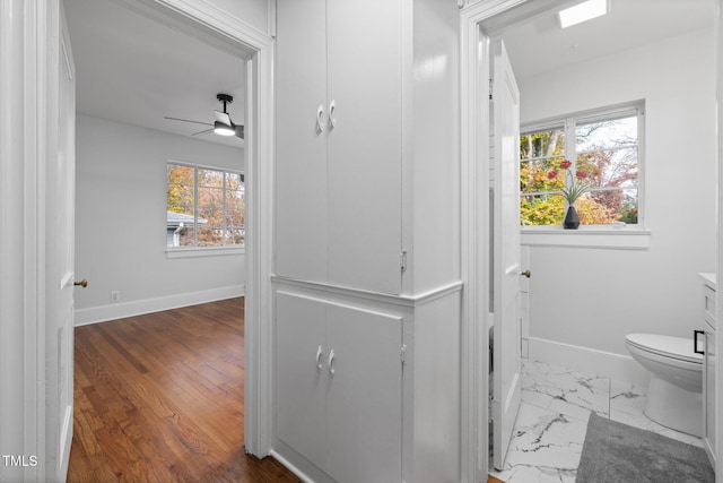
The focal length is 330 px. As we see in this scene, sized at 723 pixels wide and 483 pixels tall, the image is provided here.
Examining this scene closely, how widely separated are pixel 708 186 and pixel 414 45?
93.0 inches

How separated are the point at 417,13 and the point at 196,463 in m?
2.20

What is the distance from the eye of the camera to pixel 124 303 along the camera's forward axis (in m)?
4.32

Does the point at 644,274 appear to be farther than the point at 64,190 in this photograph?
Yes

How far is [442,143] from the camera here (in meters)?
1.32

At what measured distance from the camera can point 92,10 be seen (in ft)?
6.90

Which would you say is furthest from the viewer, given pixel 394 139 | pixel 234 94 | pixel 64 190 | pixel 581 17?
pixel 234 94

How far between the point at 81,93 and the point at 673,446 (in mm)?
5471

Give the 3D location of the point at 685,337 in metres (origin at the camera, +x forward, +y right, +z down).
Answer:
(2.25, 2.24, 0.66)

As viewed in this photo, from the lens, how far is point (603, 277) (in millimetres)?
2551

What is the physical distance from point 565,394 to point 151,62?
415 centimetres

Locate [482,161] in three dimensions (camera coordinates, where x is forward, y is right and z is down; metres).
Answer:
(1.43, 0.53, -0.35)

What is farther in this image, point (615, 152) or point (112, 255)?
point (112, 255)

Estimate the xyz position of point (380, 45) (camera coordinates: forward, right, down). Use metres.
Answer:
(1.20, 0.07, -0.72)

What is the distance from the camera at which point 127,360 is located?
9.50 feet

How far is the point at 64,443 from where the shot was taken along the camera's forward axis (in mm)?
1449

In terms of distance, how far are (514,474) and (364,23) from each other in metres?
2.10

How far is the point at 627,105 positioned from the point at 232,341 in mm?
4088

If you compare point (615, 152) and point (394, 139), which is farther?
point (615, 152)

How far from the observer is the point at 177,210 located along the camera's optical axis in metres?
4.96

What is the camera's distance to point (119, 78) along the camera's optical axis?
305 centimetres

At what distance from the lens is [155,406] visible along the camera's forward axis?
84.2 inches

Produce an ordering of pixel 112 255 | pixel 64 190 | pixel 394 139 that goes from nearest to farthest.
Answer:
pixel 394 139, pixel 64 190, pixel 112 255
